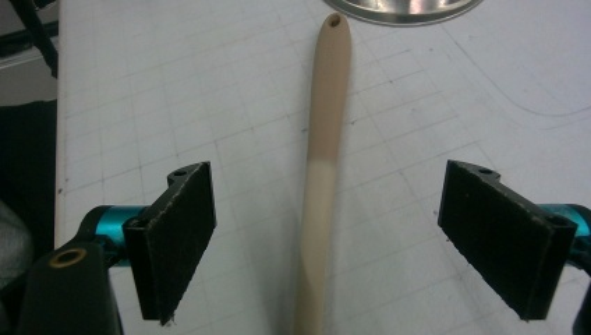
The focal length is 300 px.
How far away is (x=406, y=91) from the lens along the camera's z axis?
0.190 metres

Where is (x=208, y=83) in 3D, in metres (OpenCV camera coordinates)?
(-0.059, -0.057, 0.207)

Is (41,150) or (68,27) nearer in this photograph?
(68,27)

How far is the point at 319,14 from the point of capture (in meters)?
0.228

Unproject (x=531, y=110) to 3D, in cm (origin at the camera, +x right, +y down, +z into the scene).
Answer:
(13.9, -3.3, 17.6)

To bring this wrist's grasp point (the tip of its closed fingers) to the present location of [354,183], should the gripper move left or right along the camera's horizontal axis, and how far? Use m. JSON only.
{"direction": "right", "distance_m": 0.024}

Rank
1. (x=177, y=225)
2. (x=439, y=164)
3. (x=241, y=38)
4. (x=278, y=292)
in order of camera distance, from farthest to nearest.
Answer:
(x=241, y=38), (x=439, y=164), (x=278, y=292), (x=177, y=225)

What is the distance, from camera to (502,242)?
0.228ft

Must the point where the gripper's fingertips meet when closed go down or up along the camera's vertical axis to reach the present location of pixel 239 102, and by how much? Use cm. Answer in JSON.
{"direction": "up", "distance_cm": 4.8}

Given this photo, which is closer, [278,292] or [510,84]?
[278,292]

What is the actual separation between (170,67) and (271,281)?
6.43 inches

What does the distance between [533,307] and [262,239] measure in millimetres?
115

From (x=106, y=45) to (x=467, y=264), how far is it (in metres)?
0.283

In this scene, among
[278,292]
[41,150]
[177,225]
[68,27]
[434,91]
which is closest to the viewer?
[177,225]

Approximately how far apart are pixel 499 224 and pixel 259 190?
4.69 inches

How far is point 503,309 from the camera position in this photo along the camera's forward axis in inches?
5.27

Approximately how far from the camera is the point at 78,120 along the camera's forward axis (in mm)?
202

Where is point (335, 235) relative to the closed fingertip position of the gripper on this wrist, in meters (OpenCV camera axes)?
(0.011, 0.028, 0.042)

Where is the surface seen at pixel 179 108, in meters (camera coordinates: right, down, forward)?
(-0.076, -0.039, 0.199)

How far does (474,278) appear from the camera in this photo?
14.0cm

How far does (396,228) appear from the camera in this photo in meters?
0.153

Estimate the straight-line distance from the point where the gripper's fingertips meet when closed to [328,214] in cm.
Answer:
5.0

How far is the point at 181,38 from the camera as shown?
0.229 m

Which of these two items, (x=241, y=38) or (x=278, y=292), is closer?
(x=278, y=292)

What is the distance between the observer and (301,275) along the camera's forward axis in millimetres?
145

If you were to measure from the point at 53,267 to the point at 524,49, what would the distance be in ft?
0.849

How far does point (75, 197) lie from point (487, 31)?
0.937ft
